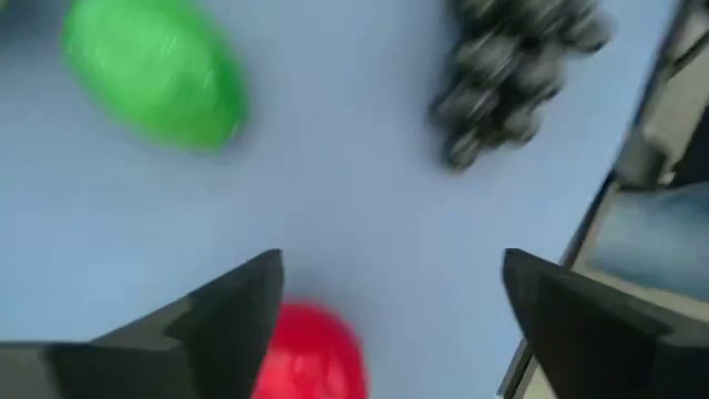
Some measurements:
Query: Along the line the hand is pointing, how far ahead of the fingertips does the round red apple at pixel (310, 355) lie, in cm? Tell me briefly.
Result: The round red apple at pixel (310, 355): 1.7 cm.
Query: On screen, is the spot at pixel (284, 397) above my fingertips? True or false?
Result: False.
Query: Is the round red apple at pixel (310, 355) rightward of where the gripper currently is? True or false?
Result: False
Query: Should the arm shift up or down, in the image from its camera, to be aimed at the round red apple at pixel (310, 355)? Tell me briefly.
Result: Down, in the camera frame.
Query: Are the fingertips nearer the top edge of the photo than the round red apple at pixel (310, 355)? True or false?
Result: True.
